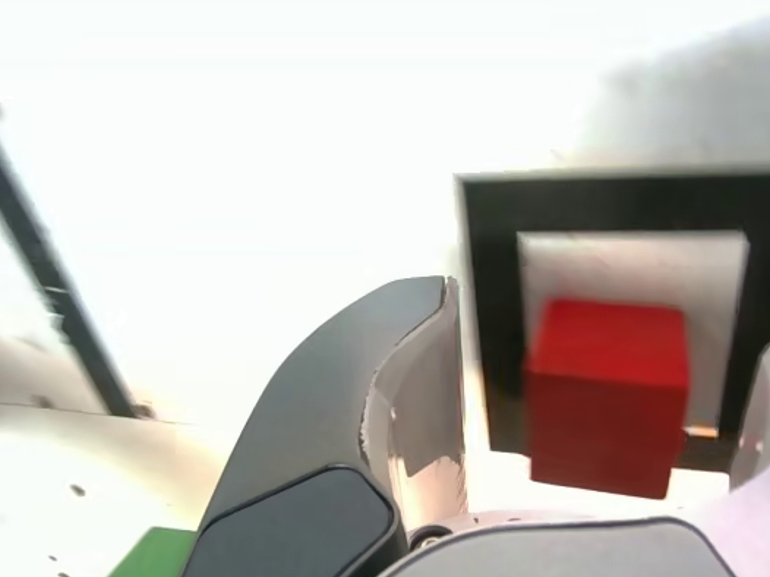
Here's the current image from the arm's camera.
Question: What's the depth to the red block at pixel (x=608, y=365) (millimeters)? No need to be exact.
Answer: 150 mm

Question: Would you mind estimating how wide the red block at pixel (x=608, y=365) is (millimeters)? No need to be exact.
Answer: 41 mm

